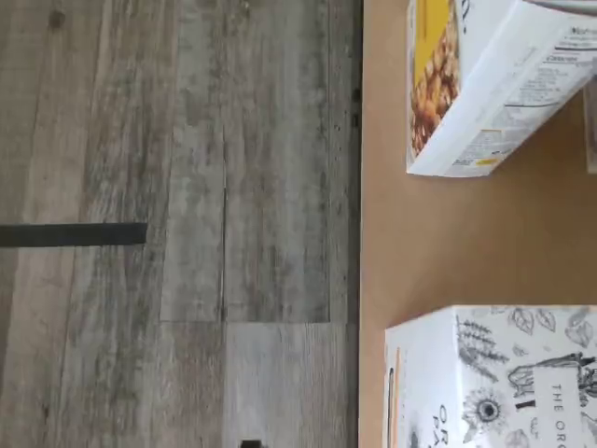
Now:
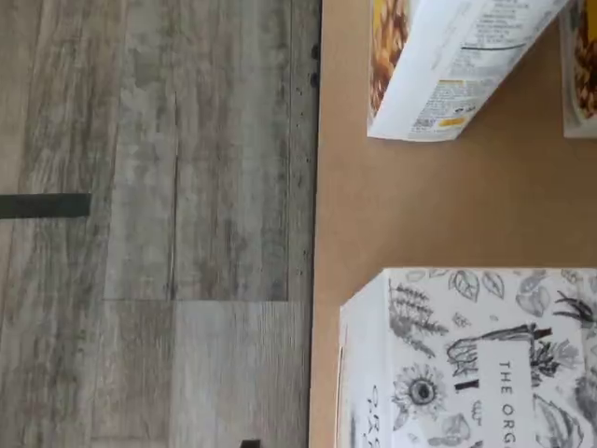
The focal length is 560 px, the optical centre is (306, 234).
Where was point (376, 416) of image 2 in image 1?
[444, 431]
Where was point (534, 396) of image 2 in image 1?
[582, 413]
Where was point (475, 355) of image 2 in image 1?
[531, 379]
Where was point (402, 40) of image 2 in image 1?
[451, 97]
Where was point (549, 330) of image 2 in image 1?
[593, 359]
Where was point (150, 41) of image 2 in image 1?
[200, 82]
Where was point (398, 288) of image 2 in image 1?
[465, 323]
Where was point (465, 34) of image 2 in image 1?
[509, 94]
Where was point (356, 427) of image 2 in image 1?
[419, 440]
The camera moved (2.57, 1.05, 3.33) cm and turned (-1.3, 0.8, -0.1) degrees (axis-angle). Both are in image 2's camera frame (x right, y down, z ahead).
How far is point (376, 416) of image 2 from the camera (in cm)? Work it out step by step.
Same point in image 1: (444, 431)
Lens distortion: small
Corrected for the turn = (444, 431) rotated by (1.3, -0.8, 0.1) degrees = (434, 416)
Parallax in x = 434 - 376 = 58 px
Pixels from centre = 434 - 306 = 128 px
Depth = (focal length * move right - pixels from centre * move ahead) / parallax = (560 * 2.57 - 128 * 3.33) / 58 = (1439.2 - 426.24) / 58 = 1012.96 / 58 = 17.5 cm
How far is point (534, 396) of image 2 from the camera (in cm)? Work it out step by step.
Same point in image 1: (582, 413)
Lens distortion: small
Corrected for the turn = (582, 413) rotated by (1.3, -0.8, 0.1) degrees = (570, 398)
Parallax in x = 570 - 534 = 36 px
Pixels from centre = 570 - 306 = 264 px
Depth = (focal length * move right - pixels from centre * move ahead) / parallax = (560 * 2.57 - 264 * 3.33) / 36 = (1439.2 - 879.12) / 36 = 560.08 / 36 = 15.6 cm
